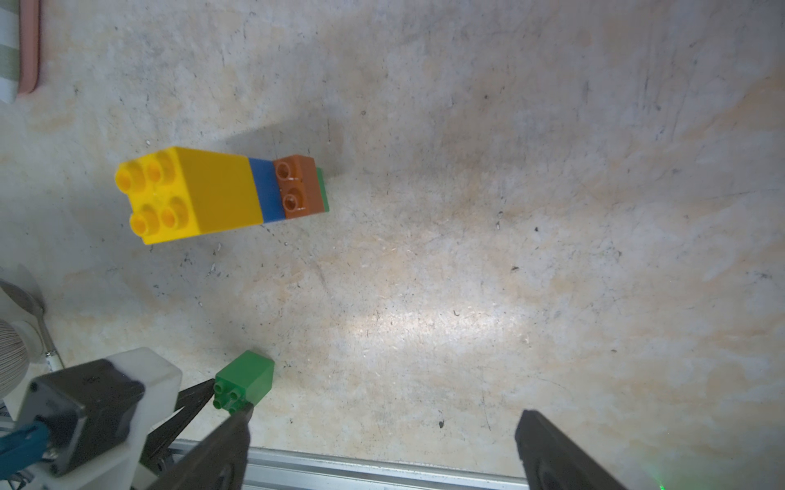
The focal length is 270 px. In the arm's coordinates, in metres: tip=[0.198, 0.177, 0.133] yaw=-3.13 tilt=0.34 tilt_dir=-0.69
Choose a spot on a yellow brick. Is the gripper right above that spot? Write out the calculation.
Yellow brick: at (189, 189)
Where the gripper would land: (432, 291)
Gap right in the image ≈ -0.085 m
Gap up in the image ≈ 0.070 m
Image right, in the arm's axes = (cos(yaw), sin(yaw)) = (cos(-3.13), sin(-3.13)) = (-1.000, -0.012)
Image up, in the arm's axes = (-sin(yaw), cos(yaw)) = (0.012, -1.000)
Move = gap right × image right + gap up × image up = -0.085 × (-1.000, -0.012) + 0.070 × (0.012, -1.000) = (0.086, -0.069) m
Goal = tip + move = (0.198, 0.177) + (0.086, -0.069) = (0.284, 0.108) m
Distance to move = √(0.086² + (-0.069)²) = 0.110 m
Lined up (within 0.02 m)? 0.110 ≥ 0.02, so no
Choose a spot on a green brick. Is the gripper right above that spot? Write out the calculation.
Green brick: at (243, 380)
Where the gripper would land: (432, 291)
Gap right in the image ≈ -0.153 m
Gap up in the image ≈ -0.080 m
Image right, in the arm's axes = (cos(yaw), sin(yaw)) = (cos(-3.13), sin(-3.13)) = (-1.000, -0.012)
Image up, in the arm's axes = (-sin(yaw), cos(yaw)) = (0.012, -1.000)
Move = gap right × image right + gap up × image up = -0.153 × (-1.000, -0.012) + (-0.080) × (0.012, -1.000) = (0.152, 0.082) m
Goal = tip + move = (0.198, 0.177) + (0.152, 0.082) = (0.350, 0.259) m
Distance to move = √(0.152² + 0.082²) = 0.173 m
Lined up (within 0.02 m)? 0.173 ≥ 0.02, so no
